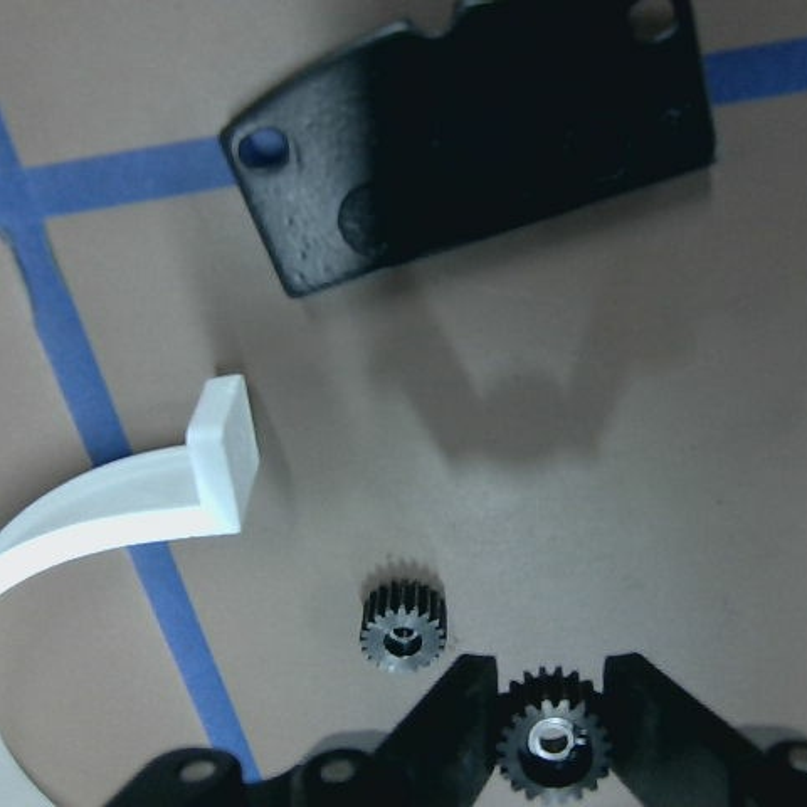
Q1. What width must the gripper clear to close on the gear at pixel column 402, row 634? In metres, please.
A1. 0.020

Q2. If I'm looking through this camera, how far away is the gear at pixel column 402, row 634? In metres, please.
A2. 0.197

